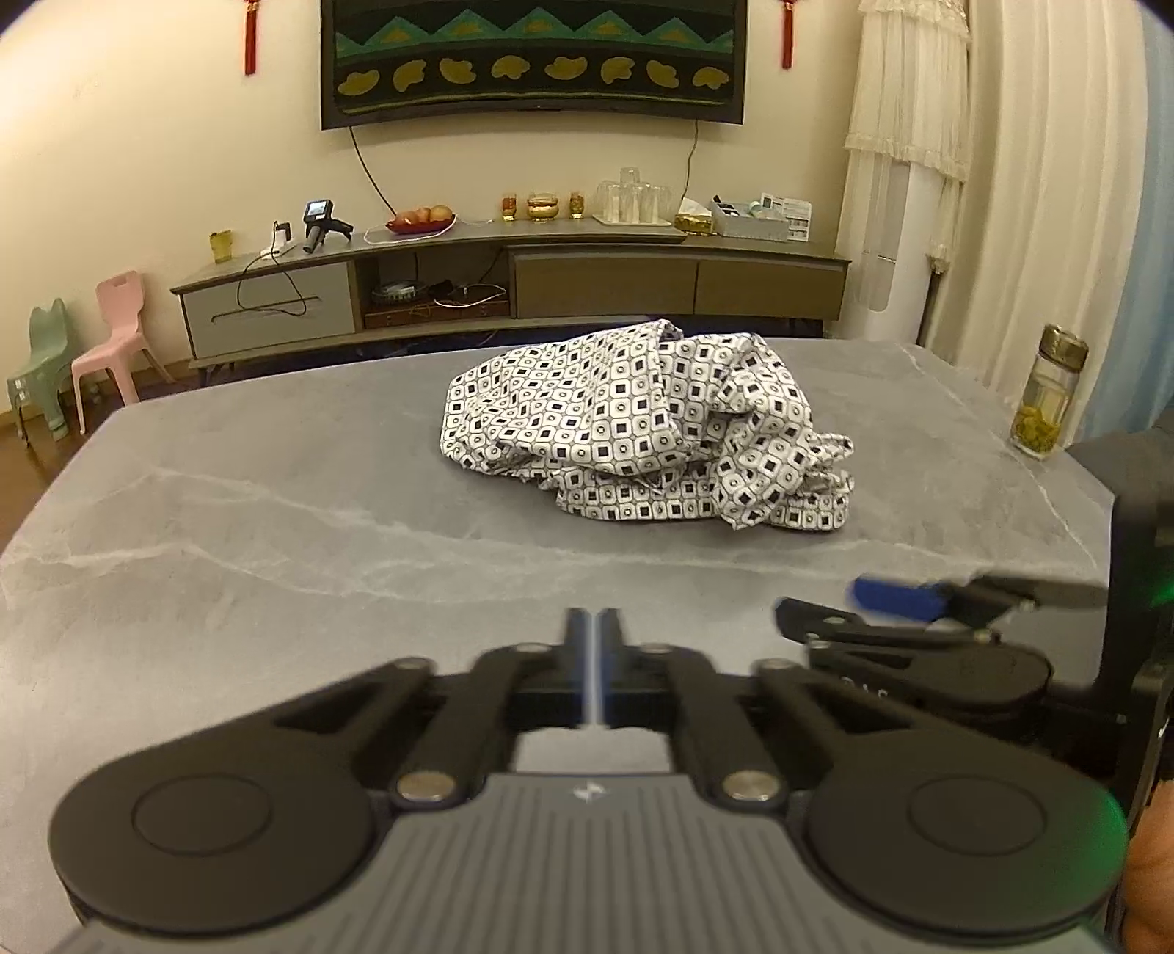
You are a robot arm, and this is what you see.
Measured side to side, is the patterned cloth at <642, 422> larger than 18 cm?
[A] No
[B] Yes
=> A
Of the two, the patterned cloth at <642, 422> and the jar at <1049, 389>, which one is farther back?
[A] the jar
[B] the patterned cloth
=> A
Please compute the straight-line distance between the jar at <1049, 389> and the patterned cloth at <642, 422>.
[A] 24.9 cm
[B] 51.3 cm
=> B
